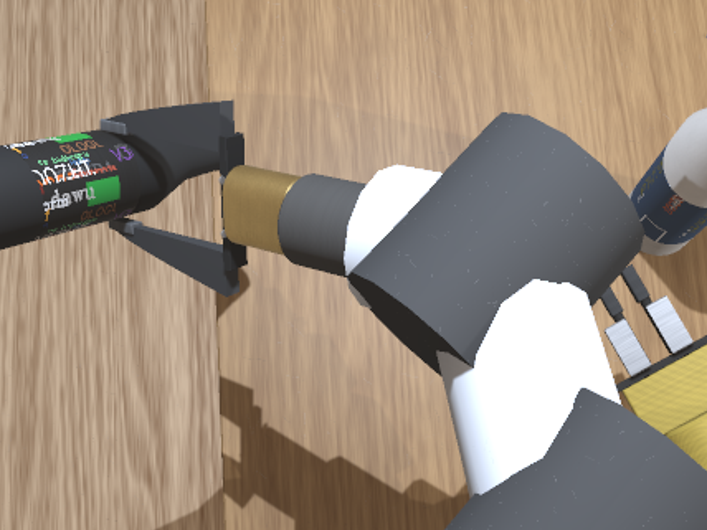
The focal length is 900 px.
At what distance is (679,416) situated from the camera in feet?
2.167

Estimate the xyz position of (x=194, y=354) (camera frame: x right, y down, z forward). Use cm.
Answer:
(-25.9, 14.7, 150.1)

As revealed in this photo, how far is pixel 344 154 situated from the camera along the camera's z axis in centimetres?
92.2

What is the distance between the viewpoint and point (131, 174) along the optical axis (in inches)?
24.15

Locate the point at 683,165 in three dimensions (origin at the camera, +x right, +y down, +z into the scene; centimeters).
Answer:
(26.6, -8.1, 70.5)

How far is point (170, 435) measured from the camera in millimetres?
1468

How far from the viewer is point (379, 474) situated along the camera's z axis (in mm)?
837

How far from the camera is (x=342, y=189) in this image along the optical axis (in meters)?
0.514

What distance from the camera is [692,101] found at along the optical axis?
0.921m

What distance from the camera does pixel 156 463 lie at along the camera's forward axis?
1.458 m

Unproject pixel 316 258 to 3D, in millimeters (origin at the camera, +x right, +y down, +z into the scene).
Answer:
(-21, -3, 518)

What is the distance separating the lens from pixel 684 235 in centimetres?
81.1
